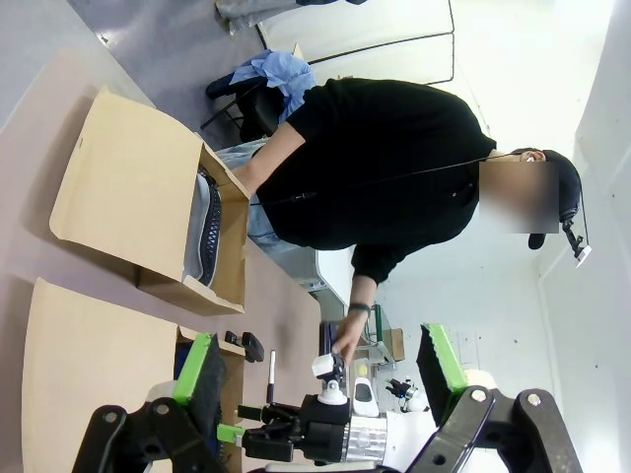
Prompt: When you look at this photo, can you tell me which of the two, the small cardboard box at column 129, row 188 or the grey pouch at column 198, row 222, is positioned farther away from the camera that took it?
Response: grey pouch

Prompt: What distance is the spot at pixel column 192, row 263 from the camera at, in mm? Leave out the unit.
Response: 522

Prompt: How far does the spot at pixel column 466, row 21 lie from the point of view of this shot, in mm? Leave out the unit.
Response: 2316

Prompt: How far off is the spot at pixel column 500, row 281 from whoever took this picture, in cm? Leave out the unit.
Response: 370.5

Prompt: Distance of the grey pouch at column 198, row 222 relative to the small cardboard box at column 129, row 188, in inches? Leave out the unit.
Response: 5.8

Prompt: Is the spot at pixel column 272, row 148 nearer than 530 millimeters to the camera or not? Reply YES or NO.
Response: NO

